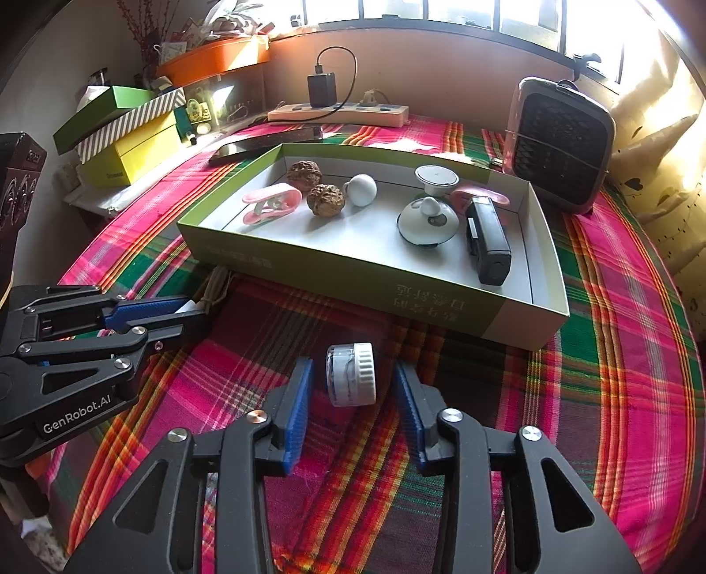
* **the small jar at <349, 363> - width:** 1.9 centimetres
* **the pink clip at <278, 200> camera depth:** 19.9 centimetres
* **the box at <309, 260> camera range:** 13.2 centimetres
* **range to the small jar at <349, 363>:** 10.5 centimetres
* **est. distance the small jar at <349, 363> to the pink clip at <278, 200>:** 15.0 centimetres
